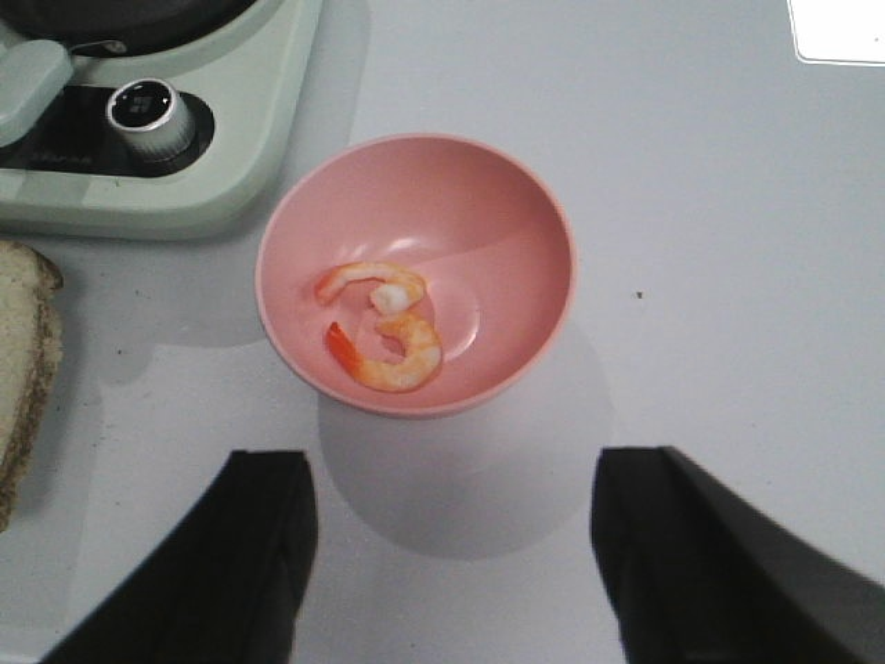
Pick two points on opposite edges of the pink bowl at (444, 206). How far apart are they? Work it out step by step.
Actual size ≈ 13.3 cm
Edges: (256, 275), (574, 275)
Size in the image = 574 - 256 = 318 px
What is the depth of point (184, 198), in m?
0.31
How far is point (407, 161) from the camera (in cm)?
32.2
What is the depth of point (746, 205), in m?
0.36
